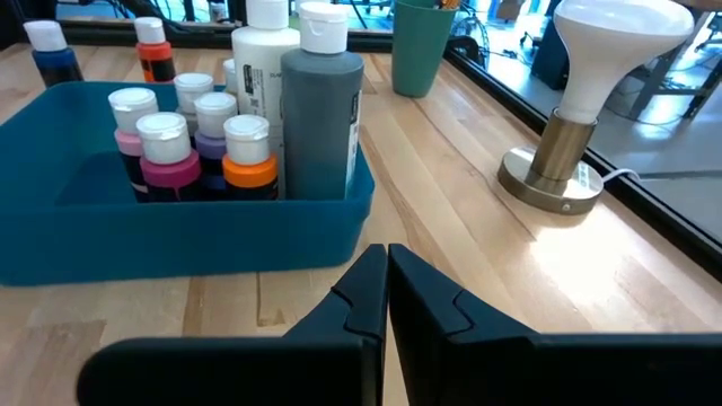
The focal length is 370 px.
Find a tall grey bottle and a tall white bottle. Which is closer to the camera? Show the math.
Tall grey bottle: pixel (322, 69), depth ≈ 20.3 cm
Tall white bottle: pixel (264, 40), depth ≈ 23.3 cm
Comparison: 20.3 < 23.3
Answer: tall grey bottle
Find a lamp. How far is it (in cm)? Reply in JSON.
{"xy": [615, 32], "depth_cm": 25.5}
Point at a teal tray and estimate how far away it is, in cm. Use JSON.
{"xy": [81, 236], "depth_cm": 20.8}
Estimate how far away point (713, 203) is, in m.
2.15
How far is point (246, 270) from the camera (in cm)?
25.4
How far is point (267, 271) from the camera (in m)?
0.26
